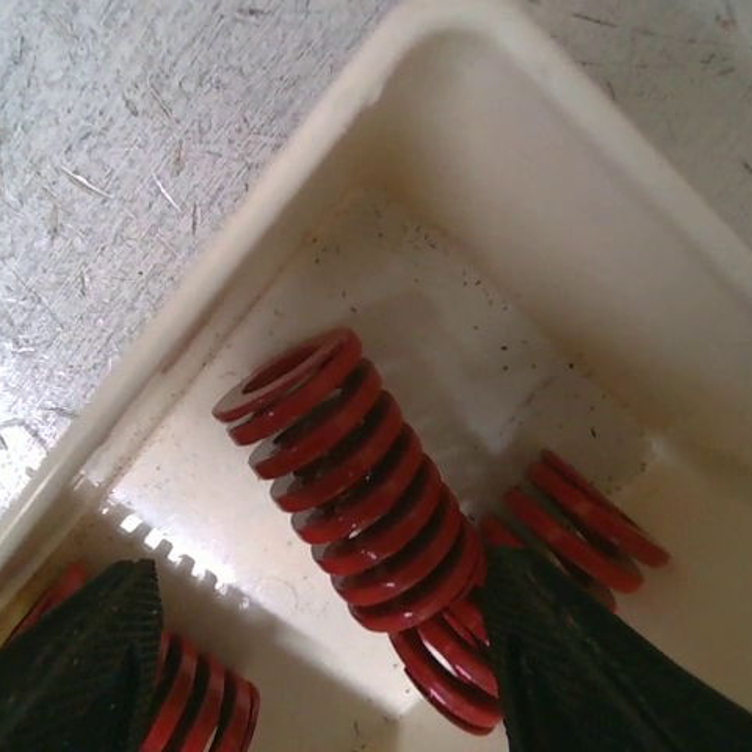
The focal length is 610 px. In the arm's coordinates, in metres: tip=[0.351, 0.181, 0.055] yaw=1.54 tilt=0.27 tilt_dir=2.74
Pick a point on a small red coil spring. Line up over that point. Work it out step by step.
Small red coil spring: pixel (206, 708)
Where the gripper would land: (305, 538)
Offset right in the picture ~ -0.020 m
Offset up in the picture ~ -0.041 m
Picture right, in the arm's axes = (cos(yaw), sin(yaw)) = (cos(1.54), sin(1.54)) = (0.031, 1.000)
Picture up, in the arm's axes = (-sin(yaw), cos(yaw)) = (-1.000, 0.031)
Move = offset right * picture right + offset up * picture up = -0.020 * (0.031, 1.000) + (-0.041) * (-1.000, 0.031) = (0.040, -0.021) m
New position = tip + move = (0.351, 0.181) + (0.040, -0.021) = (0.391, 0.160) m
Distance to move = sqrt(0.040**2 + (-0.021)**2) = 0.045 m
Already lined up (within 0.02 m)? 0.045 >= 0.02, so no
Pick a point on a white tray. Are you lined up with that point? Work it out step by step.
White tray: pixel (539, 289)
Where the gripper would land: (305, 538)
Offset right in the picture ~ 0.042 m
Offset up in the picture ~ 0.043 m
Picture right, in the arm's axes = (cos(yaw), sin(yaw)) = (cos(1.54), sin(1.54)) = (0.031, 1.000)
Picture up, in the arm's axes = (-sin(yaw), cos(yaw)) = (-1.000, 0.031)
Move = offset right * picture right + offset up * picture up = 0.042 * (0.031, 1.000) + 0.043 * (-1.000, 0.031) = (-0.042, 0.043) m
New position = tip + move = (0.351, 0.181) + (-0.042, 0.043) = (0.309, 0.224) m
Distance to move = sqrt((-0.042)**2 + 0.043**2) = 0.060 m
Lined up (within 0.02 m)? 0.060 >= 0.02, so no
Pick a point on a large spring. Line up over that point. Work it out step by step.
Large spring: pixel (359, 486)
Where the gripper would land: (305, 538)
Offset right in the picture ~ 0.010 m
Offset up in the picture ~ 0.009 m
Picture right, in the arm's axes = (cos(yaw), sin(yaw)) = (cos(1.54), sin(1.54)) = (0.031, 1.000)
Picture up, in the arm's axes = (-sin(yaw), cos(yaw)) = (-1.000, 0.031)
Move = offset right * picture right + offset up * picture up = 0.010 * (0.031, 1.000) + 0.009 * (-1.000, 0.031) = (-0.009, 0.010) m
New position = tip + move = (0.351, 0.181) + (-0.009, 0.010) = (0.342, 0.191) m
Distance to move = sqrt((-0.009)**2 + 0.010**2) = 0.013 m
Already lined up (within 0.02 m)? 0.013 < 0.02, so yes
